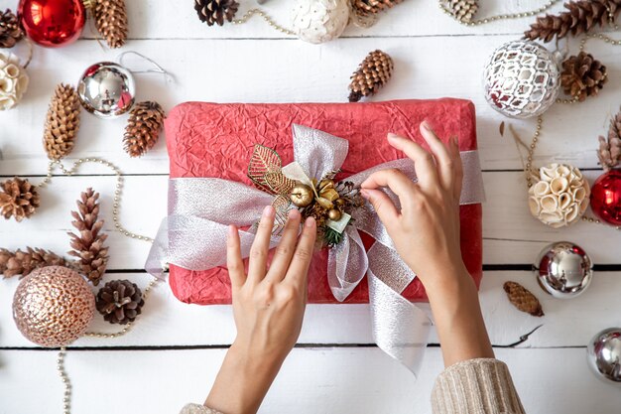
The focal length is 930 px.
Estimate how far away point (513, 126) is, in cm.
121.8
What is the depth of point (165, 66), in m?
1.218
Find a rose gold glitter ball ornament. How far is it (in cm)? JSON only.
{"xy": [53, 306], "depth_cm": 110.6}
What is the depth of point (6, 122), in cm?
120.9
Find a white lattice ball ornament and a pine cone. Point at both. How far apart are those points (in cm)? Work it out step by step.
White lattice ball ornament: pixel (521, 79), depth: about 113.7 cm
Pine cone: pixel (89, 238), depth: about 118.3 cm
Difference in the image plane: about 57.4 cm
Depth difference = 118.3 - 113.7 = 4.6 cm
Total distance = sqrt(difference in the image plane^2 + depth difference^2) = sqrt(57.4^2 + 4.6^2) = 57.6 cm
